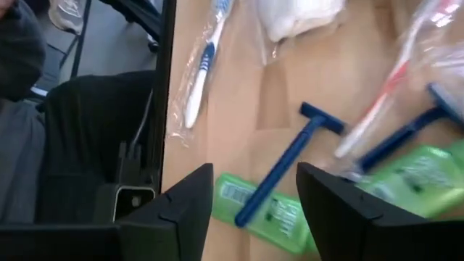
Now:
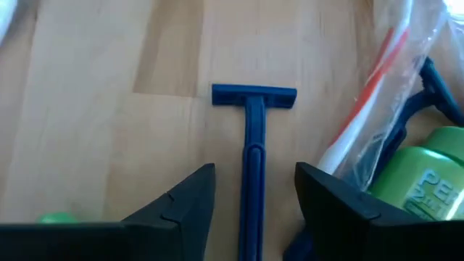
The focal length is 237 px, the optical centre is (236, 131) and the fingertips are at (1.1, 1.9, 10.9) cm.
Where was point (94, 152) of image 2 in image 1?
[241, 165]
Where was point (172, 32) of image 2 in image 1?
[271, 93]
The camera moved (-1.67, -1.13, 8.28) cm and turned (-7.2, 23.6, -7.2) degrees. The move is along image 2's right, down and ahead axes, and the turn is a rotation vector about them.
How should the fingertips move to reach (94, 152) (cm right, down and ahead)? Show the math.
Match in image 1: (241, 165)
Lens distortion: small
Without the rotation = (241, 165) rotated by (7.2, -23.6, 7.2) degrees = (136, 130)
Shift in x = 136 - 94 = 42 px
Pixels from centre = 136 - 236 = -100 px
Depth = (focal length * move right - pixels from centre * move ahead) / shift = (237 * (-1.67) - (-100) * 8.28) / 42 = (-395.79 - (-828)) / 42 = 432.21 / 42 = 10.3 cm
Right of the camera = (x - centre x) * depth / focal length = (94 - 236) * 10.3 / 237 = -6.2 cm
Down from the camera = (y - centre y) * depth / focal length = (152 - 131) * 10.3 / 237 = 0.9 cm
Offset = (right, down, depth) - fingertips = (-6.2, 0.9, 10.3) - (1.1, 1.9, 10.9) = (-7.3, -1.0, -0.6) cm
Would closing now pinch that exact spot? no
